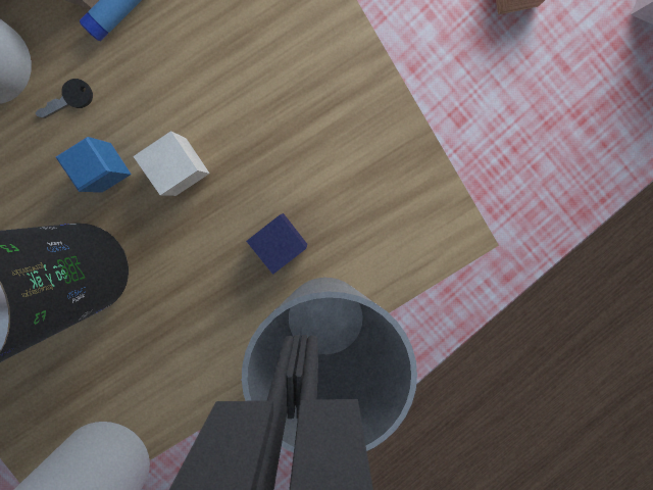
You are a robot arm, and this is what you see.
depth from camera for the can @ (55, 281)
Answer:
~21.0 centimeters
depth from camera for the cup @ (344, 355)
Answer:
~29.2 centimeters
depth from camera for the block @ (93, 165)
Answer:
~25.4 centimeters
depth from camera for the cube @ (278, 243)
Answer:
~26.6 centimeters
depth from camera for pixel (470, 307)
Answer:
~30.4 centimeters
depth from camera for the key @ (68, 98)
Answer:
~27.6 centimeters
